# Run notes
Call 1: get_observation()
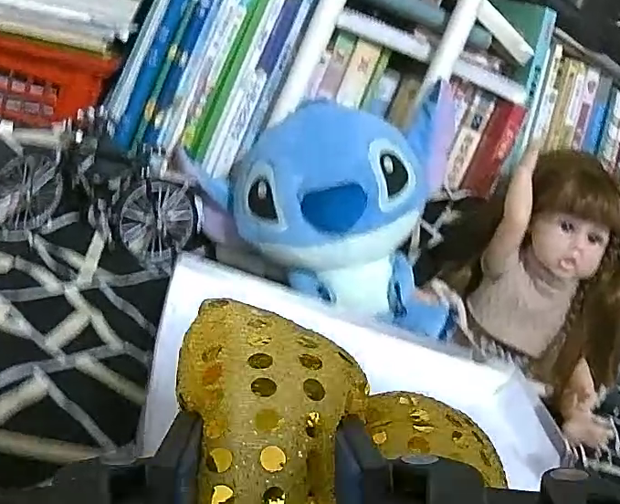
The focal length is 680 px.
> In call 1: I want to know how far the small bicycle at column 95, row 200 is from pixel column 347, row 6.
They're about 27.4 centimeters apart.
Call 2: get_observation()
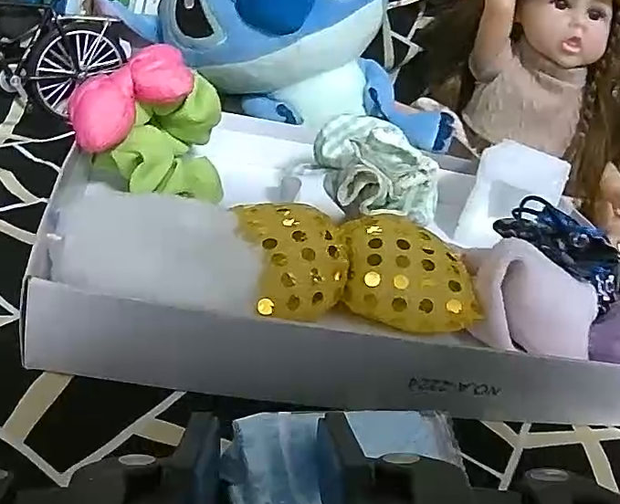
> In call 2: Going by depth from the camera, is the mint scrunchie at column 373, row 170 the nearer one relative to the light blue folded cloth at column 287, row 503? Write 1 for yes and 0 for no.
0
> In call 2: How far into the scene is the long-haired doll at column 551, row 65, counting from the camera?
Roughly 46.5 centimeters from the viewpoint.
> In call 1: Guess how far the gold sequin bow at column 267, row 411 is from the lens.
15.0 centimeters or so.
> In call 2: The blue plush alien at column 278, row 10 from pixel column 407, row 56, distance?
Best guess: 17.9 centimeters.
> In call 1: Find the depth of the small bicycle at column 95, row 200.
Approximately 51.8 centimeters.
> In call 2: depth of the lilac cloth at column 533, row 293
It's roughly 27.4 centimeters from the lens.
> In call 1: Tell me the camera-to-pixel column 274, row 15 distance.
Its depth is about 55.4 centimeters.
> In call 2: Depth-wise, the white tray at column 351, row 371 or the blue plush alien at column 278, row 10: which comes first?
It looks like the white tray is nearer.
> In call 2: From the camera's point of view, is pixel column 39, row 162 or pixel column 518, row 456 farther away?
Farther: pixel column 39, row 162
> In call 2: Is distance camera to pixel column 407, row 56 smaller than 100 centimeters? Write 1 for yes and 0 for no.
1
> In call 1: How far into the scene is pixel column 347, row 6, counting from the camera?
I'd say 57.6 centimeters.
